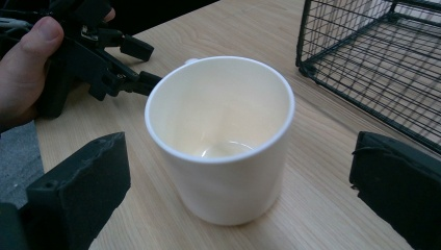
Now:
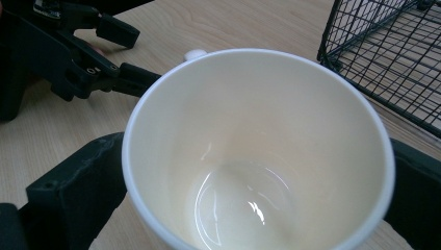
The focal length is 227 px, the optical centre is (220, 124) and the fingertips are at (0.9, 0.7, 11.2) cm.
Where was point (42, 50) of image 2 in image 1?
[87, 62]
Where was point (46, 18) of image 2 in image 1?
[89, 40]
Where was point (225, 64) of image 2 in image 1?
[208, 66]
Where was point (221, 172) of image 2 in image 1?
[214, 149]
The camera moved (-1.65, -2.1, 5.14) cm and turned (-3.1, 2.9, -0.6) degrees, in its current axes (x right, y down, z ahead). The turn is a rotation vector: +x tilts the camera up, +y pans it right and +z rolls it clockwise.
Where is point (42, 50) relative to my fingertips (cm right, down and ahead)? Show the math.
Match in image 1: (87, 62)
Lens distortion: small
Corrected for the turn = (87, 62) rotated by (3.1, -2.9, 0.6) degrees = (69, 45)
Disparity in x = 69 − 42 = 27 px
Pixels from centre = 69 − 220 = -151 px
Depth = (focal length × move right − pixels from centre × move ahead) ÷ disparity = (227 × (-1.65) − (-151) × 5.14) ÷ 27 = (-374.55 − (-776.14)) ÷ 27 = 401.59 ÷ 27 = 14.9 cm
Right of the camera = (x − centre x) × depth ÷ focal length = (42 − 220) × 14.9 ÷ 227 = -11.7 cm
Down from the camera = (y − centre y) × depth ÷ focal length = (50 − 124) × 14.9 ÷ 227 = -4.9 cm
Offset = (right, down, depth) − fingertips = (-11.7, -4.9, 14.9) − (0.9, 0.7, 11.2) = (-12.6, -5.6, 3.7) cm
If I closed now, would that point be between the fingertips? no
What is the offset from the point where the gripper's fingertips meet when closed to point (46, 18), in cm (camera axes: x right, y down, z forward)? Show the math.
Match in image 1: (89, 40)
Lens distortion: small
Corrected for the turn = (89, 40) rotated by (3.1, -2.9, 0.6) degrees = (71, 21)
Disparity in x = 71 − 46 = 25 px
Pixels from centre = 71 − 220 = -149 px
Depth = (focal length × move right − pixels from centre × move ahead) ÷ disparity = (227 × (-1.65) − (-149) × 5.14) ÷ 25 = (-374.55 − (-765.86)) ÷ 25 = 391.31 ÷ 25 = 15.7 cm
Right of the camera ≈ -12.2 cm
Down from the camera ≈ -7.4 cm
Offset = (right, down, depth) − fingertips = (-12.2, -7.4, 15.7) − (0.9, 0.7, 11.2) = (-13.1, -8.1, 4.5) cm
If I closed now, would that point be between the fingertips? no
